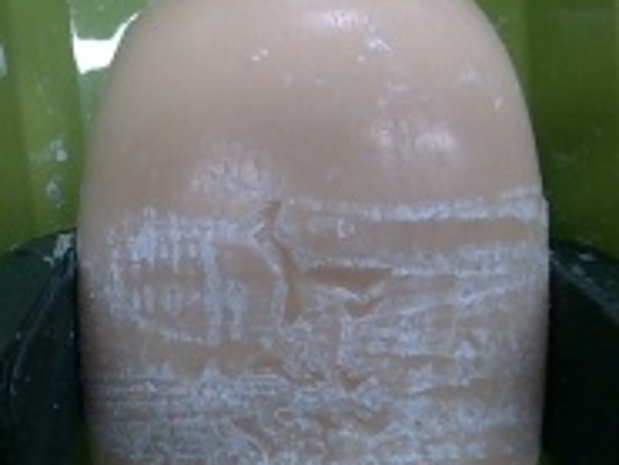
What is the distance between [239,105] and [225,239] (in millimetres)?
13

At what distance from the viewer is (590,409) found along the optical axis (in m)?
0.079

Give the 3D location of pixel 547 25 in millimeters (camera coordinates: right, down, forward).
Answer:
(33, -29, 109)

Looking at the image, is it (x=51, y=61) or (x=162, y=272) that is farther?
(x=51, y=61)

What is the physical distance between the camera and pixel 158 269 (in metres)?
0.072

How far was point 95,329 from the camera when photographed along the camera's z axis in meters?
0.077

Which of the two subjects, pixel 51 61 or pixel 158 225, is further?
pixel 51 61

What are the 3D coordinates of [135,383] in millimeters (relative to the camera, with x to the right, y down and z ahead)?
(-18, 16, 73)

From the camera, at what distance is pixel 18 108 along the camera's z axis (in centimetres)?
10.8

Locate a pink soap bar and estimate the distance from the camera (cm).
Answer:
(316, 289), 7.1 cm

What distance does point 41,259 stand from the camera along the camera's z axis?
83 millimetres

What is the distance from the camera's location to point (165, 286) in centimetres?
7.2

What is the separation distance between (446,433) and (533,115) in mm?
58

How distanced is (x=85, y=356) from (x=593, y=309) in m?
0.054

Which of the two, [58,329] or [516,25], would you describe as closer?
[58,329]

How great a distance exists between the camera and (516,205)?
77mm

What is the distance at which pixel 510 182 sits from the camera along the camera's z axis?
0.077m
